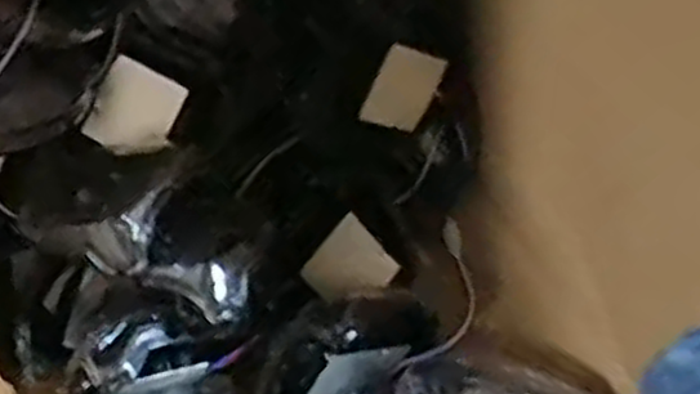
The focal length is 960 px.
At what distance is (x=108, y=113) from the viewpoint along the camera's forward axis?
2.422 feet

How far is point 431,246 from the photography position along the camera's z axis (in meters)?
0.806

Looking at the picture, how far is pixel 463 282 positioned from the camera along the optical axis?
81.7 centimetres

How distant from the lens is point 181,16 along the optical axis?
74.2 centimetres

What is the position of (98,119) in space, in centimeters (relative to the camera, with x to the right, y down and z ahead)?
(-19.7, -6.1, 73.8)

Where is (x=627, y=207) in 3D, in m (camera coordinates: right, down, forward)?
(0.175, 0.008, 0.650)

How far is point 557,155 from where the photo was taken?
689 mm

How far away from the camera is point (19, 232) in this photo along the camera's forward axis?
26.94 inches

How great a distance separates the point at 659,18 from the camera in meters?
0.572

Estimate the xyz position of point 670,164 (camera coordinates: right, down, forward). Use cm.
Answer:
(18.7, -1.9, 60.6)

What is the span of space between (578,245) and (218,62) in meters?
0.303

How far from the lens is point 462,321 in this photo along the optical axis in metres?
0.800

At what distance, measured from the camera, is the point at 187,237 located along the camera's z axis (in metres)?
0.678
